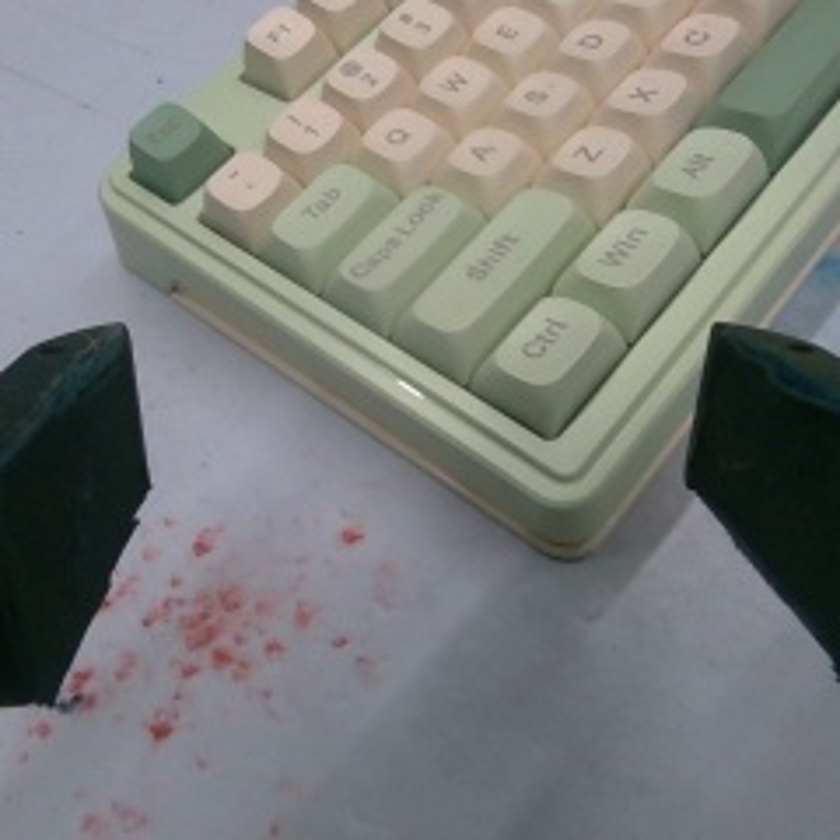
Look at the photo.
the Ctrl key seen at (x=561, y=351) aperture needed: 1.6 cm
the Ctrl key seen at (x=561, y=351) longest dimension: 2.2 cm
